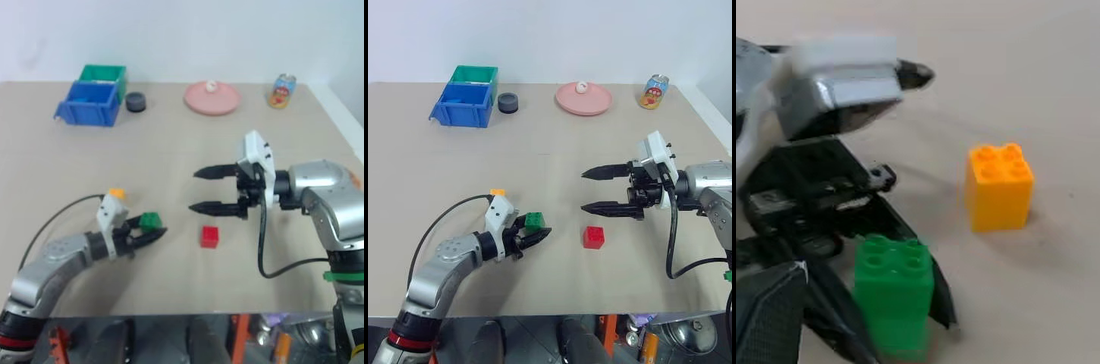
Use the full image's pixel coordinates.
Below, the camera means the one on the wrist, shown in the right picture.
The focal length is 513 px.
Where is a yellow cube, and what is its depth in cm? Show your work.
Position in the image: (1001, 187)
Edges: (999, 146), (999, 230)
Size in pixels = 230 - 146 = 84 px
Physical size ≈ 4.6 cm
Depth = focal length · physical size / size in pixels = 513 · 4.6 / 84 = 28.1 cm
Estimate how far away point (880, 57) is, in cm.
19.8
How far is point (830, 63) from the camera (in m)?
0.186
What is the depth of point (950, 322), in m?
0.232
